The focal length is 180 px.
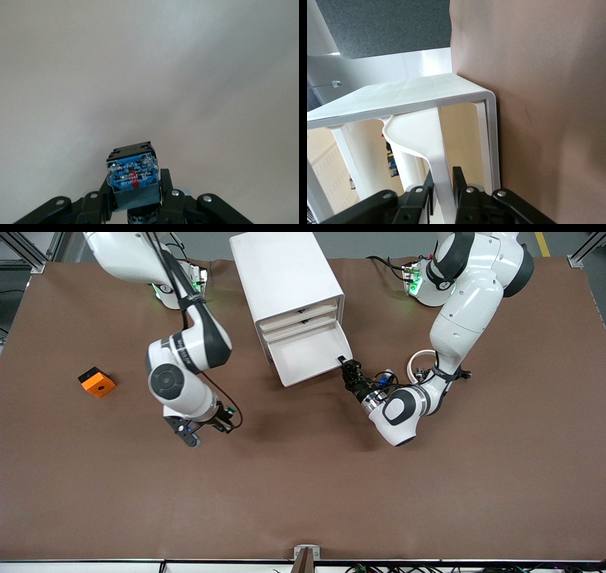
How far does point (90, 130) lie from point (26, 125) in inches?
4.24

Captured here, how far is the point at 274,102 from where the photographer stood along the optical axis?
30.0cm

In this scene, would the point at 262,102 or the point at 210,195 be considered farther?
the point at 262,102

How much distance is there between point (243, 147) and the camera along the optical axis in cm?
31.6

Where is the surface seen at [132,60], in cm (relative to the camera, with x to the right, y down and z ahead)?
(-2.8, -8.2, 28.3)

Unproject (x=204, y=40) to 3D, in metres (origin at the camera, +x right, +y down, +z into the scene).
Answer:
(0.084, -0.112, 0.279)

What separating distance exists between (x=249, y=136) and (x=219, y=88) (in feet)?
0.34

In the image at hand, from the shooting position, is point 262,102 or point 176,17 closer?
point 176,17

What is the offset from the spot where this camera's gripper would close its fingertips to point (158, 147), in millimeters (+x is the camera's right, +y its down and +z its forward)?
(25, 0, 150)

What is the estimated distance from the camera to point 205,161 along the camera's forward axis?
0.32 metres

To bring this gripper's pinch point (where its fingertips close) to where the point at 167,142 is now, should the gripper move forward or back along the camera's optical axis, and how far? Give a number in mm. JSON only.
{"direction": "forward", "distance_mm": 148}

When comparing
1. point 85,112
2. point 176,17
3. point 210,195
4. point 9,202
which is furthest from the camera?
point 9,202

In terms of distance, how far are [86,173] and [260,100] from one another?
1.071ft

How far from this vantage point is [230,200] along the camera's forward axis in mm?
338

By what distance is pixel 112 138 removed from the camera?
309 millimetres

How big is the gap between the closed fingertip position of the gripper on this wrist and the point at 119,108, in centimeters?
15.6

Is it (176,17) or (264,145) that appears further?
(264,145)

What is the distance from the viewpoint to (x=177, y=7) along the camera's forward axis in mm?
268

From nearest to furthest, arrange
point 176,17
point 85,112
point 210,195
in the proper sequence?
1. point 210,195
2. point 176,17
3. point 85,112

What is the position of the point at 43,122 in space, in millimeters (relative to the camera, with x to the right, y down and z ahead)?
(-180, 17, 300)

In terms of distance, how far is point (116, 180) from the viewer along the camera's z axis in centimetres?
13.4

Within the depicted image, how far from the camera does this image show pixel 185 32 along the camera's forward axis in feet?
0.91

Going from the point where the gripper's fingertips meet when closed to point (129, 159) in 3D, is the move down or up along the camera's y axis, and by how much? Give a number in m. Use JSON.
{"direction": "up", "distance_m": 0.025}

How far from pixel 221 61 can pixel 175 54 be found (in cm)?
7.5

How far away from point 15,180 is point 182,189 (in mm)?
300

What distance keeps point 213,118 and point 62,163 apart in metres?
0.27

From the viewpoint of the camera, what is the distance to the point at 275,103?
0.988 feet
